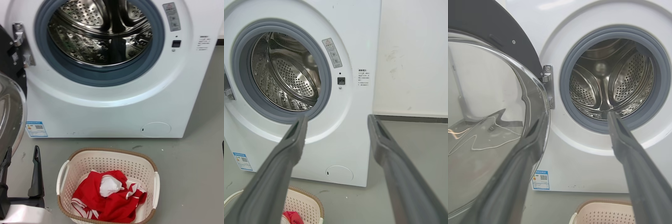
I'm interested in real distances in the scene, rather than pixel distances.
The segment joining the spot at pixel (564, 140) and the spot at pixel (666, 101) has a length of 365 mm.
From the viewpoint of this photo, the spot at pixel (607, 211) is 491 mm away.
Measured from the camera, the farther of the spot at pixel (564, 140) and the spot at pixel (529, 59) is the spot at pixel (564, 140).
The spot at pixel (666, 101) is at a depth of 451 mm.
In this image, the depth of the spot at pixel (568, 119) is roughly 529 mm.
